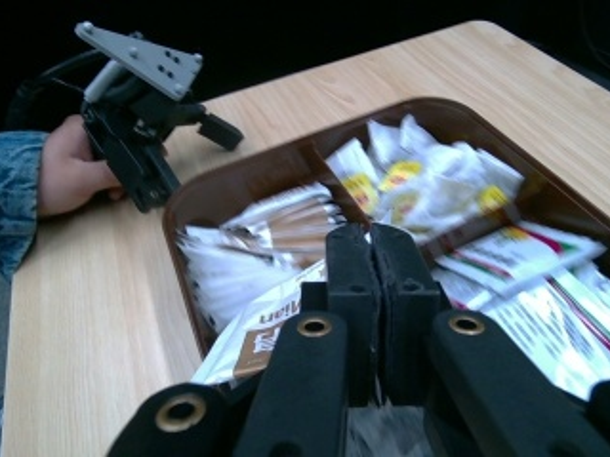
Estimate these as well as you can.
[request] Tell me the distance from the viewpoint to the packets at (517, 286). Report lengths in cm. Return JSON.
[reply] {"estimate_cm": 23.3}
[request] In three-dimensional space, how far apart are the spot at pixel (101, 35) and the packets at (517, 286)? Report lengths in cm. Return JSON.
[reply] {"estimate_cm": 31.6}
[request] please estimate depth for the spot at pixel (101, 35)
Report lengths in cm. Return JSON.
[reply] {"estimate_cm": 29.2}
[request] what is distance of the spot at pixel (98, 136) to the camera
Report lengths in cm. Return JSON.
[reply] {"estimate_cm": 32.9}
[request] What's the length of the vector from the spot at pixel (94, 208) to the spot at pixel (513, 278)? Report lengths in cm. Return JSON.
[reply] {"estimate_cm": 36.0}
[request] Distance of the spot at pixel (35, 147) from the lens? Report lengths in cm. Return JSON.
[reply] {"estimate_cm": 34.7}
